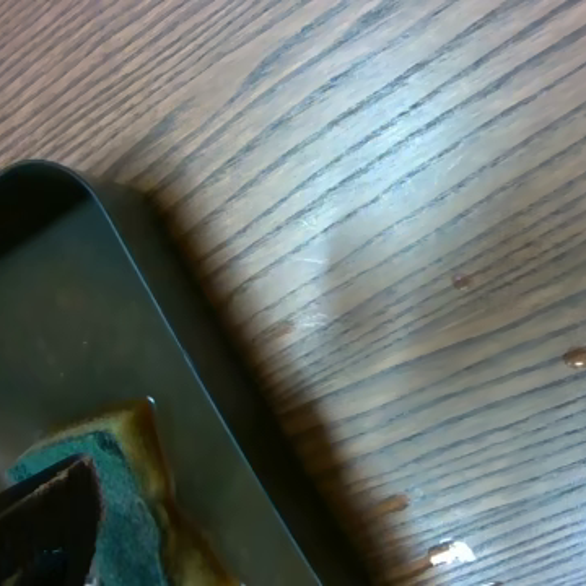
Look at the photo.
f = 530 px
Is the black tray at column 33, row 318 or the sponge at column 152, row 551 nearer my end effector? the sponge
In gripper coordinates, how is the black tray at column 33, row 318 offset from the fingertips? 5.3 inches to the left, then 1.2 inches down, then 4.8 inches forward
